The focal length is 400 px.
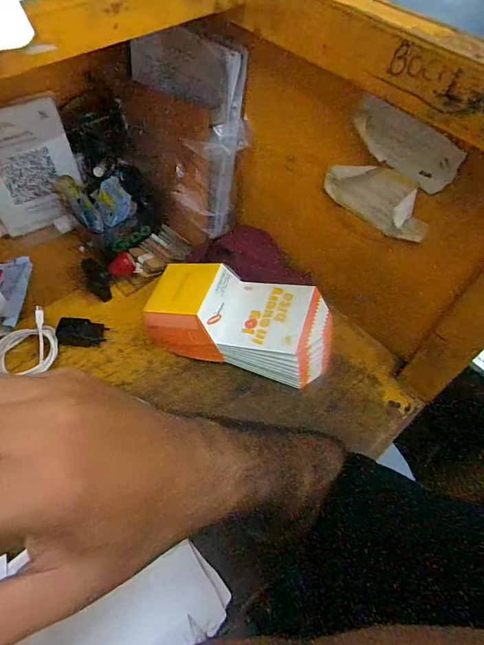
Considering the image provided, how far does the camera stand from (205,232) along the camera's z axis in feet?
2.097

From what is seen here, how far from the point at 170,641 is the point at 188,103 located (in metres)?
0.633

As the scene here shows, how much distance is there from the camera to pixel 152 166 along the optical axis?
24.34 inches

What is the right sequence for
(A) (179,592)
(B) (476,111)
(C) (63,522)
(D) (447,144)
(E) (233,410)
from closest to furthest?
(C) (63,522), (B) (476,111), (D) (447,144), (A) (179,592), (E) (233,410)

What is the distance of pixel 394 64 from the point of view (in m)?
0.330

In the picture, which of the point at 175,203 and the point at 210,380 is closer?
the point at 210,380

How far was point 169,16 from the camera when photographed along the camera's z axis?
35.8 centimetres

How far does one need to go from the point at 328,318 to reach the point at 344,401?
0.439 ft

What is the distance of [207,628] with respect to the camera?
40.3cm

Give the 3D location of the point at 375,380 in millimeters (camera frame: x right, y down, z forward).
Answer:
(188, 82, 567)

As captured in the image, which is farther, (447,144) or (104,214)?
(104,214)

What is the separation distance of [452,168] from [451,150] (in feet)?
0.053

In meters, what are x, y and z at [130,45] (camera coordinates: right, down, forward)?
(-0.159, -0.395, 0.572)

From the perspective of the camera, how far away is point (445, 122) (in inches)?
13.09

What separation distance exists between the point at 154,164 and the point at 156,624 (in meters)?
0.588

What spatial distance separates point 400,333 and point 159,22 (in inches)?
17.66

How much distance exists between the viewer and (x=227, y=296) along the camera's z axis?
0.542 meters

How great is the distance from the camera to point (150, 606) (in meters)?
0.412

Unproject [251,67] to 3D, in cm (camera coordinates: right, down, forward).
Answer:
(1.2, -34.2, 53.8)

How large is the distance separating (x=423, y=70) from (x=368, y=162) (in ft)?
0.425

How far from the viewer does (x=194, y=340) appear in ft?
1.719

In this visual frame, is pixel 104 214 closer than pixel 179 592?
No

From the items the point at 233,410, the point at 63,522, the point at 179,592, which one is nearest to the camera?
the point at 63,522
